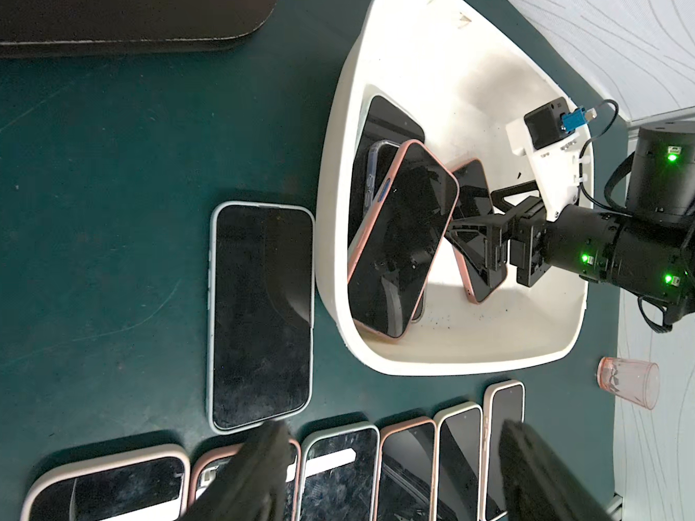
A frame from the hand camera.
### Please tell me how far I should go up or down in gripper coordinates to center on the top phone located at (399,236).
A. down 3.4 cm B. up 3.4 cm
A. down 3.4 cm

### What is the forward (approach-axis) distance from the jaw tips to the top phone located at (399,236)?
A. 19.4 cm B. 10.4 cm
A. 19.4 cm

